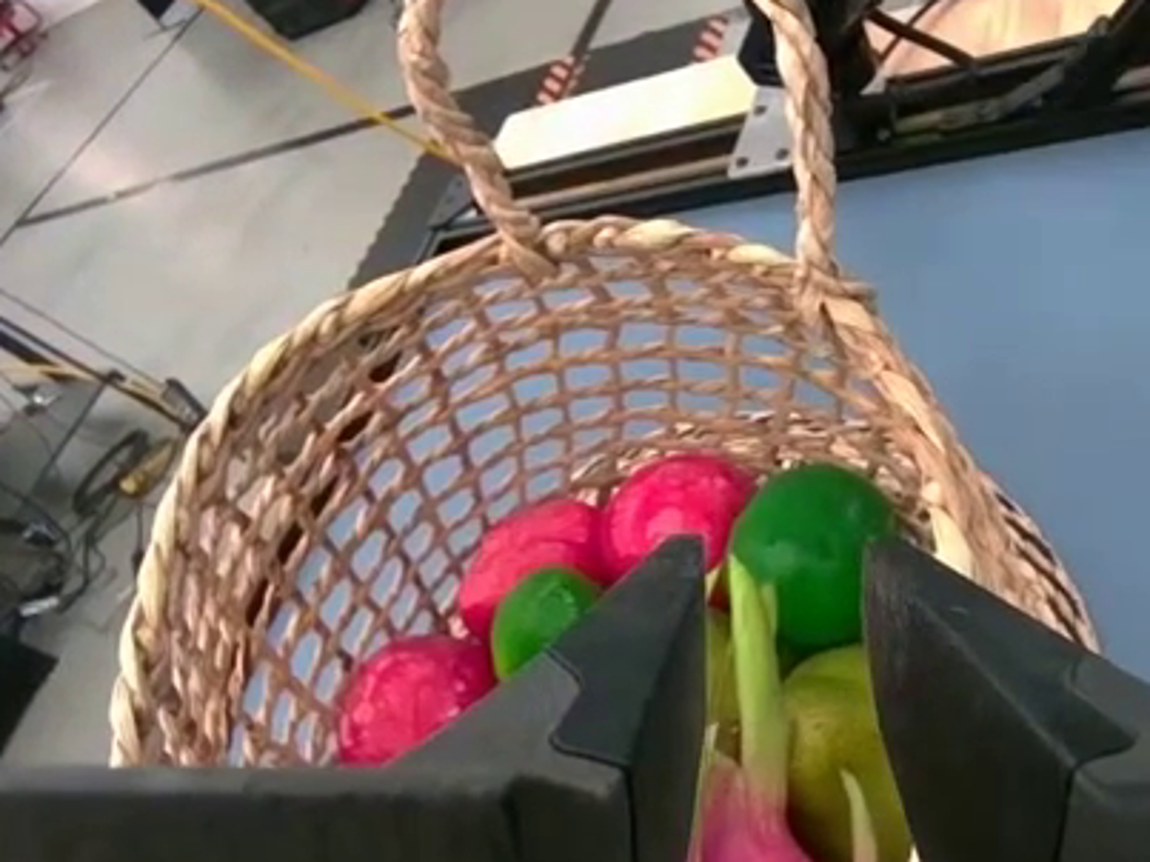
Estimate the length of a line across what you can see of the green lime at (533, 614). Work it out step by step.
Real size ≈ 4.8 cm
Edges: (491, 652), (578, 575)
Size in the image = √((578 − 491)² + (652 − 575)²) = 116 px
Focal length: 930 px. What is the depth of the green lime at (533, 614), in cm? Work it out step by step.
Distance from the camera = focal length × real size ÷ size in the image = 930 × 4.8 ÷ 116 = 38.5 cm
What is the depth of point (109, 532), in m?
2.50
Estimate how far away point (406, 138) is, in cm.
302.8
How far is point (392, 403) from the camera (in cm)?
38.0
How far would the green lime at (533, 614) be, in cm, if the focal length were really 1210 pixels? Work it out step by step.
Distance from the camera = focal length × real size ÷ size in the image = 1210 × 4.8 ÷ 116 = 50.1 cm
